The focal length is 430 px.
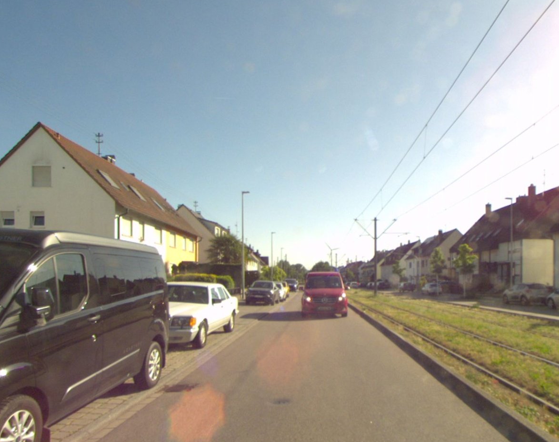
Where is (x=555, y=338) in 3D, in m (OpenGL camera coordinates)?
(7.86, -3.33, -11.31)

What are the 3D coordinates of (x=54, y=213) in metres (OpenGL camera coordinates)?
(-13.23, 0.21, -27.55)

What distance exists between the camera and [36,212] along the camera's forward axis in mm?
27799

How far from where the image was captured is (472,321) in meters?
16.0

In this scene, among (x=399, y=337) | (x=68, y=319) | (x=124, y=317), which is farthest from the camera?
(x=399, y=337)

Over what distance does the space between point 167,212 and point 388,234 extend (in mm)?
19499

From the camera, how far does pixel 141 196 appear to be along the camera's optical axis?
113 ft

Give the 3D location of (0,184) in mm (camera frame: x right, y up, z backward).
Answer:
(-16397, 1896, -28040)

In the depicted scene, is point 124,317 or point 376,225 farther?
point 376,225

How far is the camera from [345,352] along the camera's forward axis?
964cm

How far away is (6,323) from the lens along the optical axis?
11.6 ft

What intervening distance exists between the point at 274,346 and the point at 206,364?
7.75 ft

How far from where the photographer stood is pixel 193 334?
921 centimetres

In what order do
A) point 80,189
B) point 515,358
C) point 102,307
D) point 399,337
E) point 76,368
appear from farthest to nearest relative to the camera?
point 80,189 → point 399,337 → point 515,358 → point 102,307 → point 76,368

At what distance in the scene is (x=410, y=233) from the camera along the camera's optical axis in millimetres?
38129

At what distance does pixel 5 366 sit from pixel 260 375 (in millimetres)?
4749

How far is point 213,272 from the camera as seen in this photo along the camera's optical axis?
117ft

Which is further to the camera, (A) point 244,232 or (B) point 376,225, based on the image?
(B) point 376,225

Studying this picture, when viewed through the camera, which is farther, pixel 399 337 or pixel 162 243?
pixel 162 243

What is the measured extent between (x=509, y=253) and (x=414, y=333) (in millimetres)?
42687

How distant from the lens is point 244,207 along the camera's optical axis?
3608 cm

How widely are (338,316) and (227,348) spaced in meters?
9.86

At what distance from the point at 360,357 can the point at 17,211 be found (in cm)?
2576
